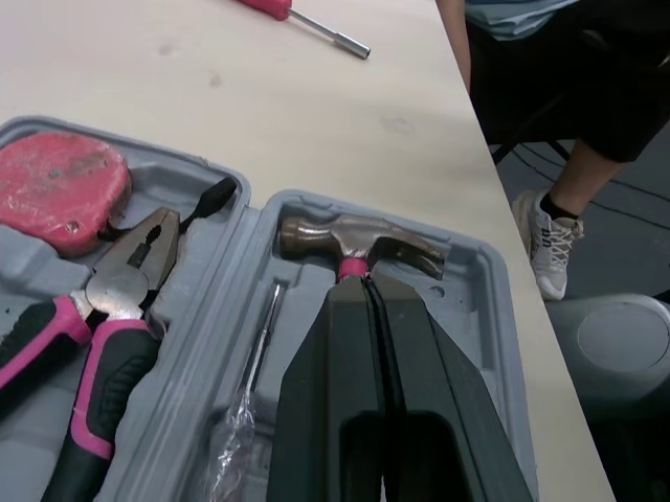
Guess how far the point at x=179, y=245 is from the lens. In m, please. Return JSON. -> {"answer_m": 0.176}
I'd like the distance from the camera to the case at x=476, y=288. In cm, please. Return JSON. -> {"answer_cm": 19.8}
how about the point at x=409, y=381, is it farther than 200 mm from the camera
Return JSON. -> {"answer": false}
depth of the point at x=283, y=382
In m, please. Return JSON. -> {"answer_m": 0.069}
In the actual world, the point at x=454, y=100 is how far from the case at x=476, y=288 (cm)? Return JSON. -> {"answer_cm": 19.7}
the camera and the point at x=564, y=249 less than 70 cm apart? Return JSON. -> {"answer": false}
